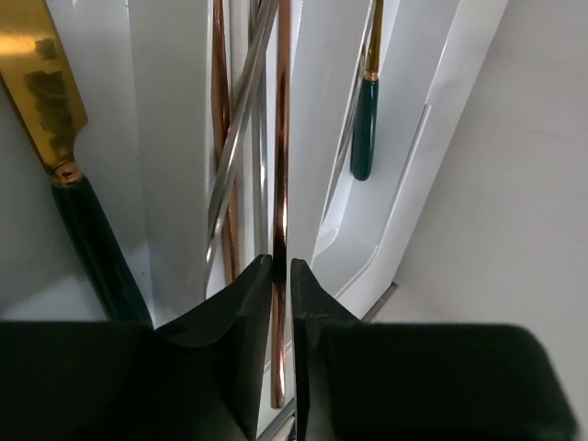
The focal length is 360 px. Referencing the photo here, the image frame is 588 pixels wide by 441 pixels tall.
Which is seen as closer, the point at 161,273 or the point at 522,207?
the point at 161,273

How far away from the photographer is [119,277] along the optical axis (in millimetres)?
124

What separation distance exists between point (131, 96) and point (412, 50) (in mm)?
184

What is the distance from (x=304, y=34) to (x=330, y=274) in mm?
175

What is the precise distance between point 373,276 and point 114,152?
0.471m

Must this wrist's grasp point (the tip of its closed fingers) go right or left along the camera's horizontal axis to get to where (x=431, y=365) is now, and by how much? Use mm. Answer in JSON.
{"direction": "right", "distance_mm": 18}

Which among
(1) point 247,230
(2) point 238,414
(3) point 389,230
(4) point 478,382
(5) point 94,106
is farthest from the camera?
(3) point 389,230

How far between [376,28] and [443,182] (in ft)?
1.657

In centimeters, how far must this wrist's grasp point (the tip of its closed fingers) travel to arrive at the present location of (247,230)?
4.8

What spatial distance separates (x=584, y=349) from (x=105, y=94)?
78.8cm

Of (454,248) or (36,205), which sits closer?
(36,205)

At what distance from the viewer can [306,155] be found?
17.7cm

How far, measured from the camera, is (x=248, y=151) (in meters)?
0.164

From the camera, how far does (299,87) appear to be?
0.544ft

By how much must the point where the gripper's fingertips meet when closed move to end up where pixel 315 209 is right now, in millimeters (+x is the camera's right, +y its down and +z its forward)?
(17, -24, 37)

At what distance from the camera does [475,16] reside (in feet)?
1.234

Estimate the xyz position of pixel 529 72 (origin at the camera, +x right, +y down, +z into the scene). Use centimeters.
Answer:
(34.3, -22.1, 51.9)

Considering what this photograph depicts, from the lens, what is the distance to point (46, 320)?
0.116m

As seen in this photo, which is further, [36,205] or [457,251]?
[457,251]

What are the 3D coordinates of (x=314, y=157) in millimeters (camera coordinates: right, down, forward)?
(10, -32, 175)

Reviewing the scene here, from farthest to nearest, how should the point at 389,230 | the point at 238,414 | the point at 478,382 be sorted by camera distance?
the point at 389,230 → the point at 238,414 → the point at 478,382

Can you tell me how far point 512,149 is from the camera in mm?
566

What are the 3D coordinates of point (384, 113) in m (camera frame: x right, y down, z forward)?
(0.063, -0.077, 0.251)

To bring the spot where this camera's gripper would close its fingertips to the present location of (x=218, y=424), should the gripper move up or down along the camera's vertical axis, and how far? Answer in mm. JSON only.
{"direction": "down", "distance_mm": 23}

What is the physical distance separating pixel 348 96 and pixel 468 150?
528mm

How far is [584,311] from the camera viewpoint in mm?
588

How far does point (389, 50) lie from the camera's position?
9.15 inches
